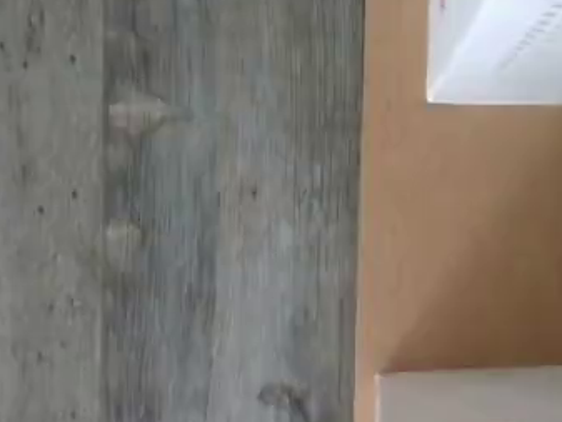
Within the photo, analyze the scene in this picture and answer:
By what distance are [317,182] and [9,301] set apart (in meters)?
0.119

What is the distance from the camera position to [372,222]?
0.980ft

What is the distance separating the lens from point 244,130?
0.371 metres

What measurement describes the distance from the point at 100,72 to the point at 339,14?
0.089 metres

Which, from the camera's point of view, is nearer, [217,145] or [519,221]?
[519,221]

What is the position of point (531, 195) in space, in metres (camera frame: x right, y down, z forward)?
(0.074, -0.005, 0.294)

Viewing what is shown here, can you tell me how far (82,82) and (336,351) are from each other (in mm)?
134

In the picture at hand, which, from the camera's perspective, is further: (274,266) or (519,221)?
(274,266)

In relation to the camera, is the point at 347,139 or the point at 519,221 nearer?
the point at 519,221

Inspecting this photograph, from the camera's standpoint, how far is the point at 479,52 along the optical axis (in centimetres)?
21.6

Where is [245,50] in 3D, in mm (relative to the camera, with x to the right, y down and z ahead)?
(-13, -59, 372)

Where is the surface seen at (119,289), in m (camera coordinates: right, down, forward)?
(-0.058, 0.029, 0.371)

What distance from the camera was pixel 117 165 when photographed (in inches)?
14.67

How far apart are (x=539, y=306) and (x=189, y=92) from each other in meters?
0.153

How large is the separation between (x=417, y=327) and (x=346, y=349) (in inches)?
2.97

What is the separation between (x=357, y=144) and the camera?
1.211ft

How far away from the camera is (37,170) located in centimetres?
37.3

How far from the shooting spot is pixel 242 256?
37.0 cm

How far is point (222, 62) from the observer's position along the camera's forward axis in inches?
14.66

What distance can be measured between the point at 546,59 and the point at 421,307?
10.2 cm

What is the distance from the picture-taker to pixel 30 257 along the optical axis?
14.67 inches
